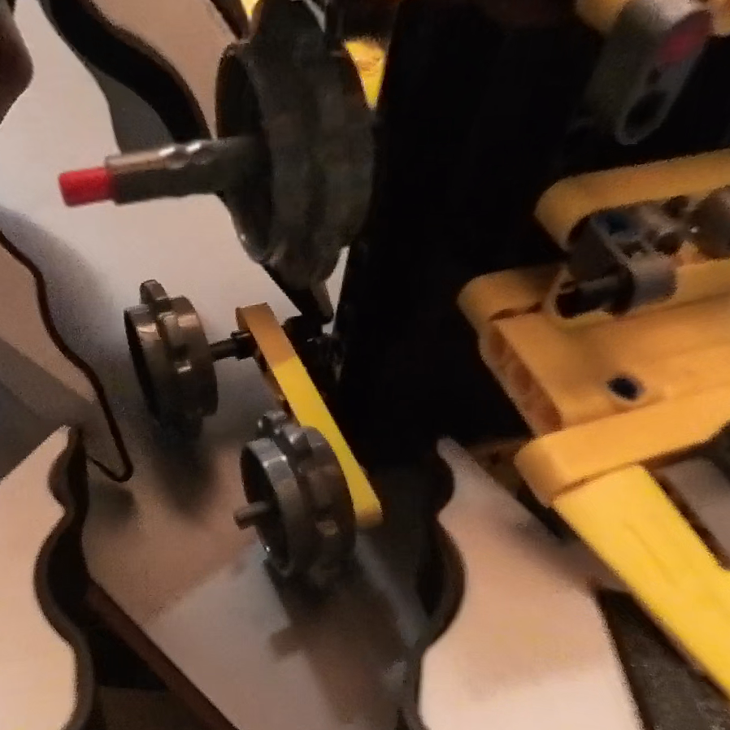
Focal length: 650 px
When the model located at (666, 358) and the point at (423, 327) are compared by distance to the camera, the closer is the model located at (666, 358).
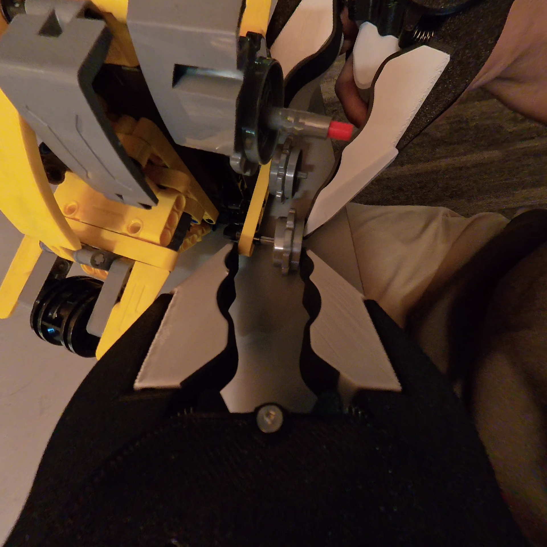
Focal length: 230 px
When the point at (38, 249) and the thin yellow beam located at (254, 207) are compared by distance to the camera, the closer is the point at (38, 249).
